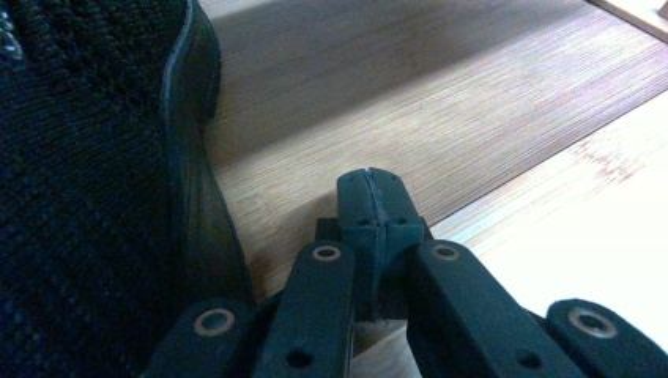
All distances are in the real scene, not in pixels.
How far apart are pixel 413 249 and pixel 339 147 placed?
0.067m

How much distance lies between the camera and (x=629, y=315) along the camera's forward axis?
3.83 inches

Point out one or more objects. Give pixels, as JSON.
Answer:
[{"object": "black mesh shoe", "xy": [79, 197]}]

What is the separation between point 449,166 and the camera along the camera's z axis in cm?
12.7

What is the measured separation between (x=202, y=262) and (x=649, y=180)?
0.502 ft

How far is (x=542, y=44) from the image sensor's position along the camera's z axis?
0.163m

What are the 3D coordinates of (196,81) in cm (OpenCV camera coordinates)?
(-4.8, -3.8, 11.9)

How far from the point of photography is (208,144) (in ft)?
0.447

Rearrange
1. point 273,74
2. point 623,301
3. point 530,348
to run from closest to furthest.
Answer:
1. point 530,348
2. point 623,301
3. point 273,74

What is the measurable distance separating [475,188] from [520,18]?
0.114 meters

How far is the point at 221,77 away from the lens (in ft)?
0.516

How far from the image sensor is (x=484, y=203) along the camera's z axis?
0.382ft

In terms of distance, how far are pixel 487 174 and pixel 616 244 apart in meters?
0.046

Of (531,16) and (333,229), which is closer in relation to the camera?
(333,229)

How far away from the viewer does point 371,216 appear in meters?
0.079

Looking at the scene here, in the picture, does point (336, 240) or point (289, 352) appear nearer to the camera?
point (289, 352)

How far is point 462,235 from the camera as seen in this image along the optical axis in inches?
4.36

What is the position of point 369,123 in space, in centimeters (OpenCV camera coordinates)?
(1.4, -2.7, 13.9)
